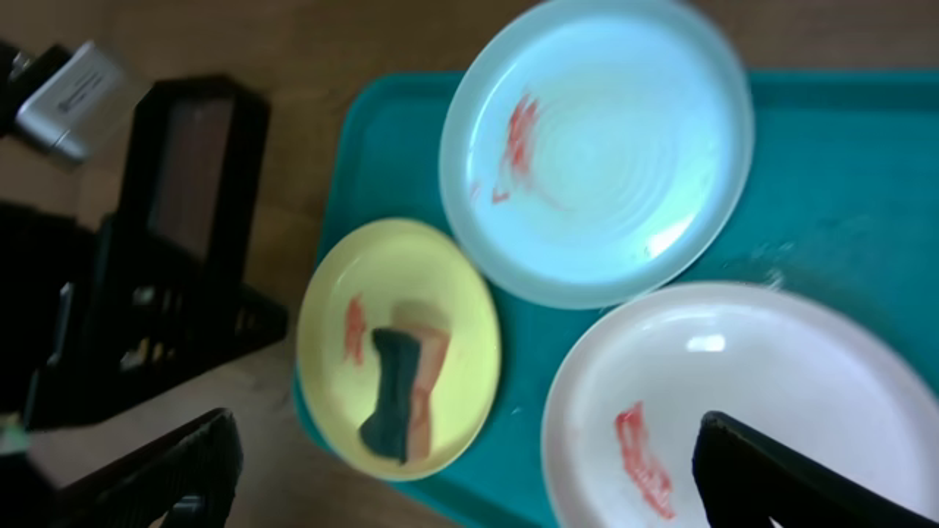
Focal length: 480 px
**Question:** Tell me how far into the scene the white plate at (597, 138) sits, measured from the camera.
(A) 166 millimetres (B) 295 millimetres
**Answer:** (B)

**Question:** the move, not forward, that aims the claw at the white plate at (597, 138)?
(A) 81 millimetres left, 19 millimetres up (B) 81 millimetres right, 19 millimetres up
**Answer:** (B)

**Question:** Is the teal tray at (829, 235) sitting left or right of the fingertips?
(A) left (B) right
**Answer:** (B)

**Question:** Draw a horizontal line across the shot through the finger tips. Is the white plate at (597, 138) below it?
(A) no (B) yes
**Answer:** (A)

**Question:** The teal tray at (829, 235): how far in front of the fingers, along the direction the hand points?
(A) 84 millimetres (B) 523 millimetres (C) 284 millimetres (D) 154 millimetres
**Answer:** (D)

